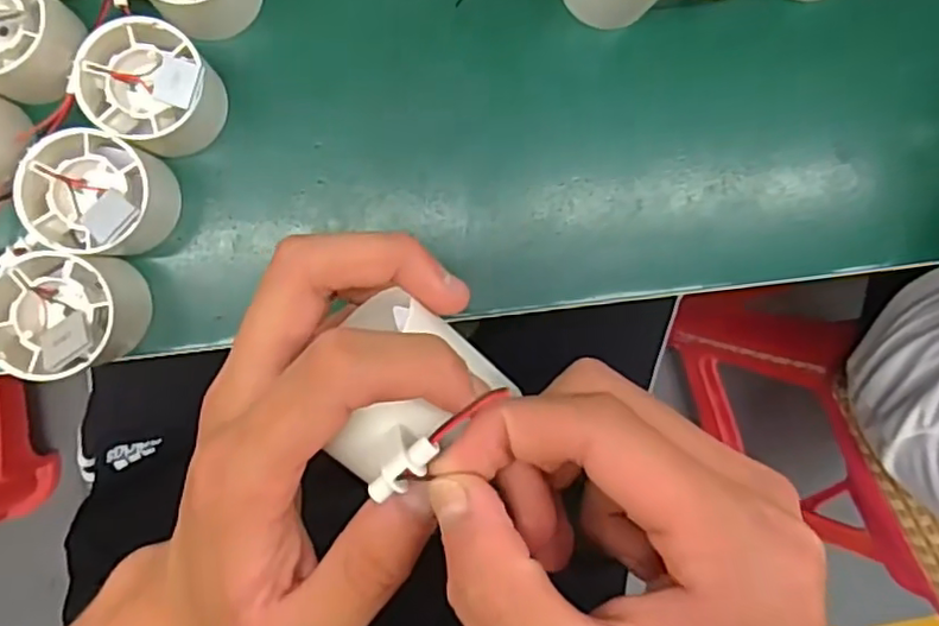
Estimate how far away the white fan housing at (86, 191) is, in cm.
32.3
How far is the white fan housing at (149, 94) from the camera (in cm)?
32.7
